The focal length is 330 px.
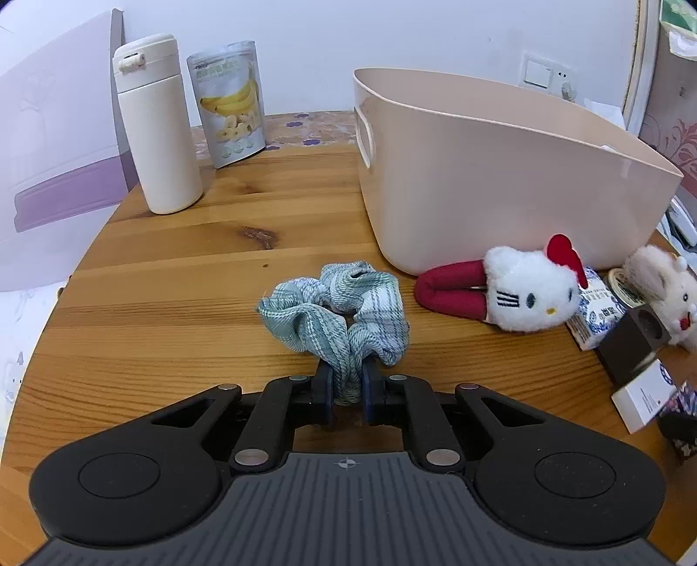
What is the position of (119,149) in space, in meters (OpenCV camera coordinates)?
(-0.396, -0.237, 0.425)

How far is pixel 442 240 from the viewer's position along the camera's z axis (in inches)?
7.27

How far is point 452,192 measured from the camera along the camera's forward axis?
0.159 m

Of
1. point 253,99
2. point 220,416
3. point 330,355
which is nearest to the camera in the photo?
point 220,416

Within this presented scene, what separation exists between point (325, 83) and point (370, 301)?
20.82 inches

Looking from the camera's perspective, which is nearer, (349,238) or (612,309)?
(612,309)

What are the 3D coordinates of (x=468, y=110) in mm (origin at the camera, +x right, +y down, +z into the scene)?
(132, -191, 300)

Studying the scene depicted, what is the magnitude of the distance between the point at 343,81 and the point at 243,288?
0.479m

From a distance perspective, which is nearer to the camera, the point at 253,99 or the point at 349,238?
the point at 349,238

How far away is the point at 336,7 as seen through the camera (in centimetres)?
40.5

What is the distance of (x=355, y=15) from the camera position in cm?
41.9

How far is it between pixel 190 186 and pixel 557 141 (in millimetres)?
308

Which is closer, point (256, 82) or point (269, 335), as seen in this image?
point (269, 335)

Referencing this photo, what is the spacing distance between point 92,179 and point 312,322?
587mm

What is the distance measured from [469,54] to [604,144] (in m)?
0.365

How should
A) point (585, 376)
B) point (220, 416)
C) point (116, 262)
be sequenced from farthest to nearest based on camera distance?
point (116, 262) → point (585, 376) → point (220, 416)

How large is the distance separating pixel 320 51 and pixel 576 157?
19.85 inches

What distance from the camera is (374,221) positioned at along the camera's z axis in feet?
0.768

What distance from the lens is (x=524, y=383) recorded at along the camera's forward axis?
0.530ft

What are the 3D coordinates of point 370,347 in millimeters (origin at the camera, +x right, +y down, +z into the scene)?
(9, 25, 129)

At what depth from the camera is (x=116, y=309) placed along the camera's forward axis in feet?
0.650

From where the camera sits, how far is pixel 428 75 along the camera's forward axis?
0.896ft

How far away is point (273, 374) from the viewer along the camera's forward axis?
6.66 inches
